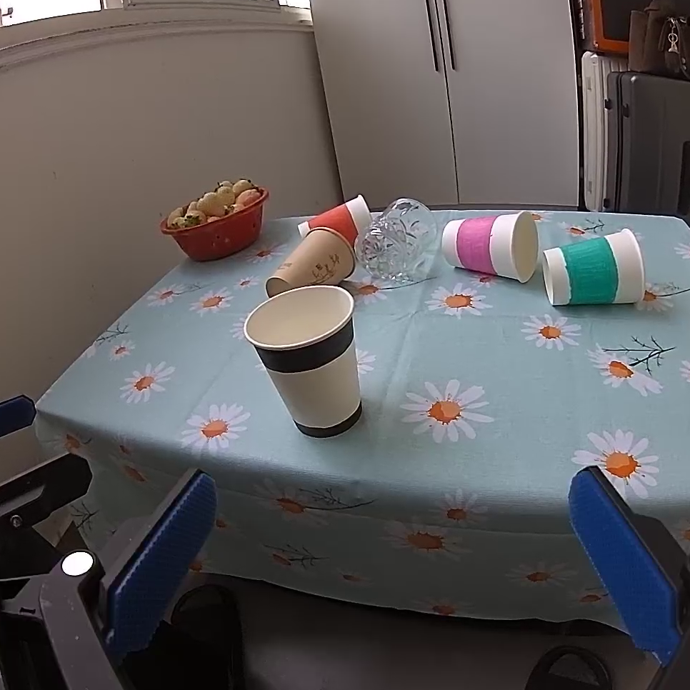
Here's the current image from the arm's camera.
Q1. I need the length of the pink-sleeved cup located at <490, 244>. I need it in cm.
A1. 10.4 centimeters

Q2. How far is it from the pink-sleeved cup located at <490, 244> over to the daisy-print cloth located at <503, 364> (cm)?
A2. 14.5 centimeters

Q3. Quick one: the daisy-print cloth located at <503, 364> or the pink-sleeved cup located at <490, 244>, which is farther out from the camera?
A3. the pink-sleeved cup

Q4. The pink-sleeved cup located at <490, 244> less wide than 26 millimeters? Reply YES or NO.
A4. NO

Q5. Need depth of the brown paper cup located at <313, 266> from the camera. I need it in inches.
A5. 17.6 inches

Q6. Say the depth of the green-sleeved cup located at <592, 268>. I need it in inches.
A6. 14.5 inches

